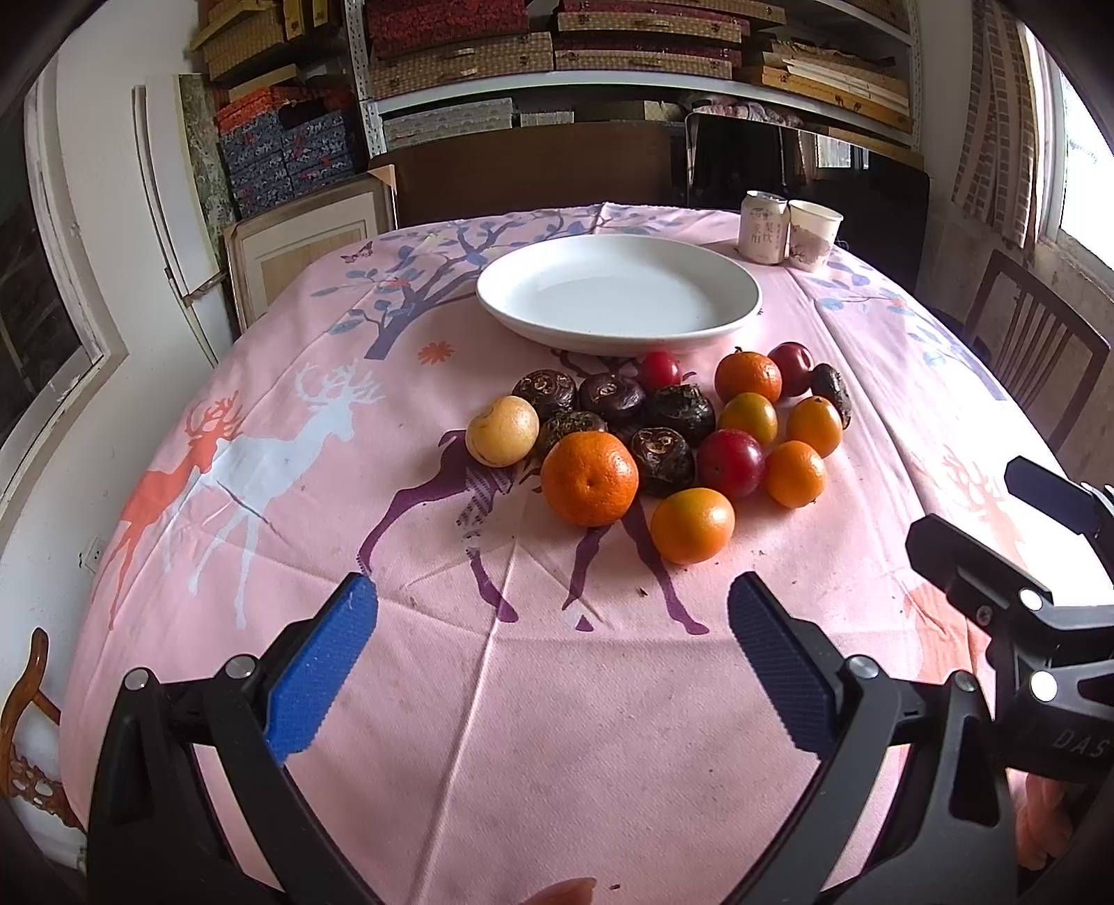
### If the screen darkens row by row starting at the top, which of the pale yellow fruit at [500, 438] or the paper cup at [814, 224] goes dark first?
The paper cup

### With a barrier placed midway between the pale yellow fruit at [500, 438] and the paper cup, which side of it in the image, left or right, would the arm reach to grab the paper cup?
Right

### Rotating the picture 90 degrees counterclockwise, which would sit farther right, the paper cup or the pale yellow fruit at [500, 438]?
The pale yellow fruit

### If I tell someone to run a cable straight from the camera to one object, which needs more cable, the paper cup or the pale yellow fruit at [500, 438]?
The paper cup

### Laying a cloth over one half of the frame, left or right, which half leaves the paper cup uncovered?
Left

